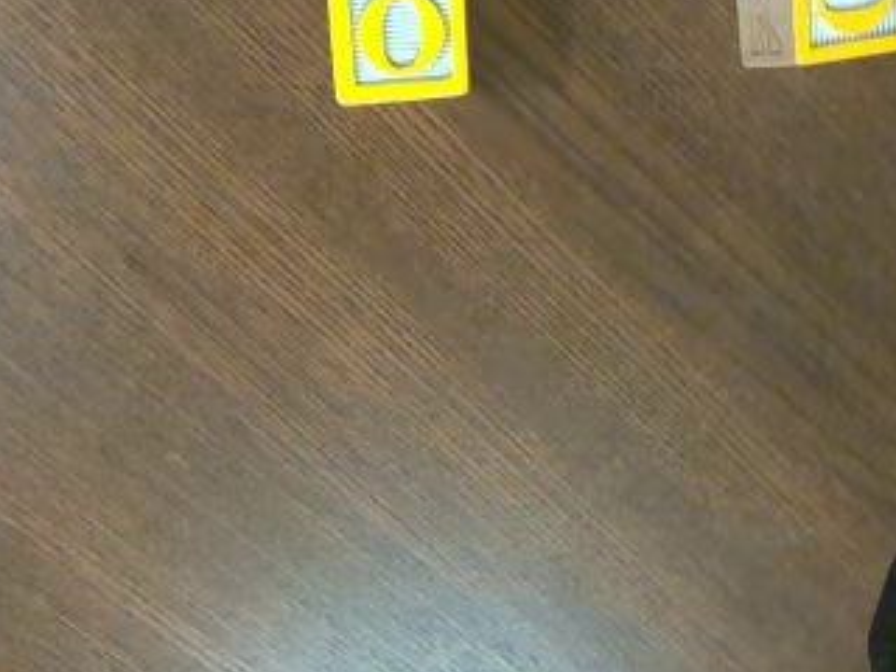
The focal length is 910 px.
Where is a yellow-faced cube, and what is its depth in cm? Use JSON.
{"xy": [399, 7], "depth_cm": 20.5}
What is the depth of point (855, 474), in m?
0.267
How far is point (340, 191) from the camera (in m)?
0.245
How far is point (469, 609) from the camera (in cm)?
27.5
